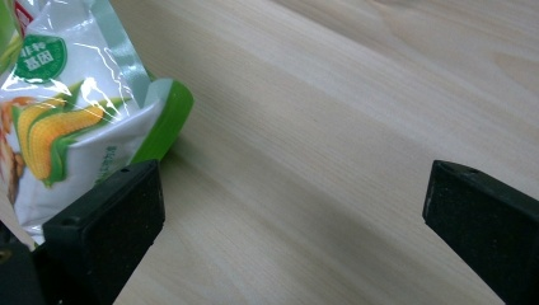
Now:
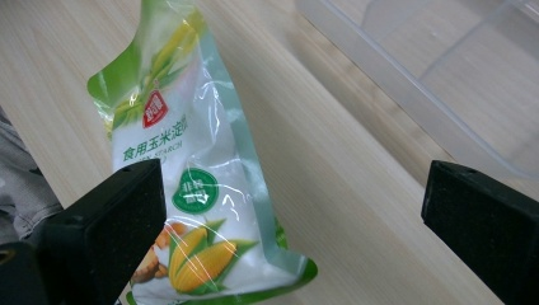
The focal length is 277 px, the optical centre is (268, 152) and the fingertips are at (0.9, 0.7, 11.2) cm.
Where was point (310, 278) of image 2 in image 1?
[187, 112]
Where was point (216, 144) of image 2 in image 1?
[62, 5]
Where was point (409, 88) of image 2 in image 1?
out of view
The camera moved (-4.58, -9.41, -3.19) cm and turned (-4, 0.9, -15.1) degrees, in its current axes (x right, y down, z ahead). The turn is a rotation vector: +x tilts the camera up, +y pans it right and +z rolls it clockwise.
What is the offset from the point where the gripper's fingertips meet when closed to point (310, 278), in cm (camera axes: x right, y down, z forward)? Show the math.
Match in image 1: (187, 112)
Lens distortion: small
With the camera's turn undone = (187, 112) rotated by (4, -0.9, 15.1) degrees = (197, 71)
Parallax in y = 71 - 278 = -207 px
Pixels from centre = 71 - 152 = -81 px
Depth = (focal length * move down - pixels from centre * move ahead) / parallax = (277 * (-9.41) - (-81) * (-3.19)) / (-207) = (-2606.57 - 258.39) / (-207) = -2864.96 / (-207) = 13.8 cm
Right of the camera = (x - centre x) * depth / focal length = (310 - 268) * 13.8 / 277 = 2.1 cm
Down from the camera = (y - centre y) * depth / focal length = (278 - 152) * 13.8 / 277 = 6.3 cm
From the fingertips = (right, down, depth) - fingertips = (2.1, 6.3, 13.8) - (0.9, 0.7, 11.2) = (1.2, 5.6, 2.6) cm
If I closed now, would that point be between the fingertips? no
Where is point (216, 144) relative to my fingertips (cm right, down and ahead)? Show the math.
Match in image 1: (62, 5)
Lens distortion: small
With the camera's turn undone = (62, 5) rotated by (4, -0.9, 15.1) degrees = (96, -76)
Parallax in y = -76 - 144 = -220 px
Pixels from centre = -76 - 152 = -228 px
Depth = (focal length * move down - pixels from centre * move ahead) / parallax = (277 * (-9.41) - (-228) * (-3.19)) / (-220) = (-2606.57 - 727.32) / (-220) = -3333.89 / (-220) = 15.2 cm
Right of the camera = (x - centre x) * depth / focal length = (216 - 268) * 15.2 / 277 = -2.9 cm
Down from the camera = (y - centre y) * depth / focal length = (144 - 152) * 15.2 / 277 = -0.4 cm
From the fingertips = (right, down, depth) - fingertips = (-2.9, -0.4, 15.2) - (0.9, 0.7, 11.2) = (-3.8, -1.1, 4.0) cm
If I closed now, would that point be between the fingertips? no
